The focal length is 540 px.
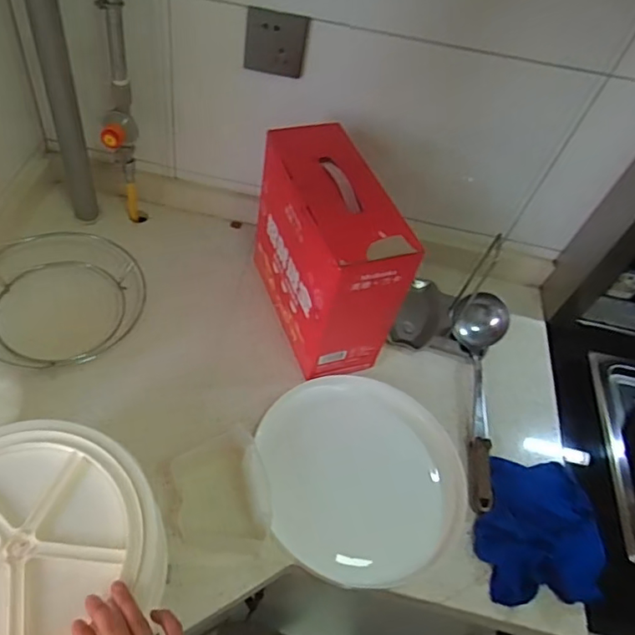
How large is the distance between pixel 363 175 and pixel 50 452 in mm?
513

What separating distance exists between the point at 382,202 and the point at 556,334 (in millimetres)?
446

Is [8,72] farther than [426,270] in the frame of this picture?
No

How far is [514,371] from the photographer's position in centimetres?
95.1

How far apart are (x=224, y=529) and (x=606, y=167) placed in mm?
756

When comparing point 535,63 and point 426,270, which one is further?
point 426,270

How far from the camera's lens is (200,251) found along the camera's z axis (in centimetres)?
94.6

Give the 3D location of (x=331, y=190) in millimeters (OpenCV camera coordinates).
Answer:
(14, -163, 697)

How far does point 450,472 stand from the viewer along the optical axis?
77.4 centimetres

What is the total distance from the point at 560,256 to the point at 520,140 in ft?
0.724

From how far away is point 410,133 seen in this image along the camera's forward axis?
38.76 inches

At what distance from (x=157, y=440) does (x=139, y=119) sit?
0.532m

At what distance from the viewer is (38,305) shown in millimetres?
769

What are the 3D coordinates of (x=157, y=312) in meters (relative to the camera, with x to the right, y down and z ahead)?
(-0.262, -0.008, 0.853)

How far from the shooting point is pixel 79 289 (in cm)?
79.7

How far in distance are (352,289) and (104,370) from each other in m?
0.394

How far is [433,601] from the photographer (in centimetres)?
68.0

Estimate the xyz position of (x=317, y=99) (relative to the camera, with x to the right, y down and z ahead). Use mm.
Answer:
(-3, -396, 982)

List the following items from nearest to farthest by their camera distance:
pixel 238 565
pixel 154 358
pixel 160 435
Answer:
pixel 238 565, pixel 160 435, pixel 154 358

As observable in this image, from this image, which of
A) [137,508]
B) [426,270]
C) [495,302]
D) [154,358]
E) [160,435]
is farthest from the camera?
[426,270]

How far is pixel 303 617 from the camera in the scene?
1318 mm

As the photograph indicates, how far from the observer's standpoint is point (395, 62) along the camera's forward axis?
92.3cm
